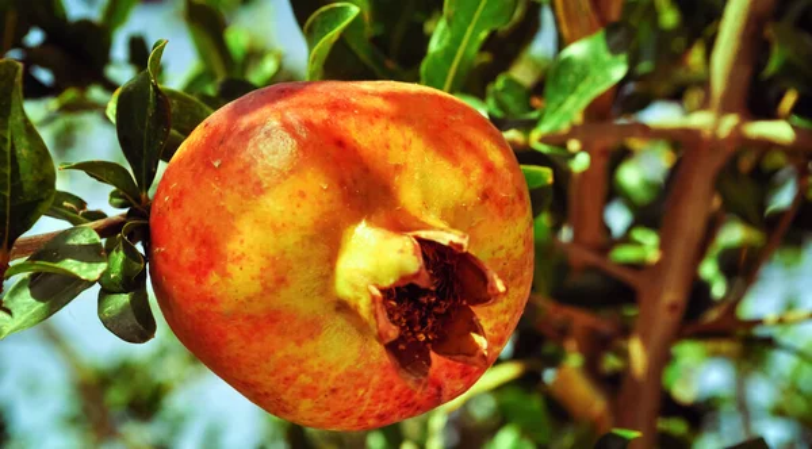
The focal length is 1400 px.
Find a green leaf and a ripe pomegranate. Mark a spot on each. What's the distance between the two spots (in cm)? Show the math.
Green leaf: at (144, 121), depth ≈ 34.1 cm
Ripe pomegranate: at (343, 249), depth ≈ 29.7 cm
Gap across the image ≈ 5.9 cm
Depth gap = 34.1 - 29.7 = 4.4 cm
Straight-line distance = √(gap across the image² + depth gap²) = √(5.9² + 4.4²) = 7.4 cm
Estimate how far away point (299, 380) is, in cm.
30.1
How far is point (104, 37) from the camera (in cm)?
48.1
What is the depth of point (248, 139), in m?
0.301
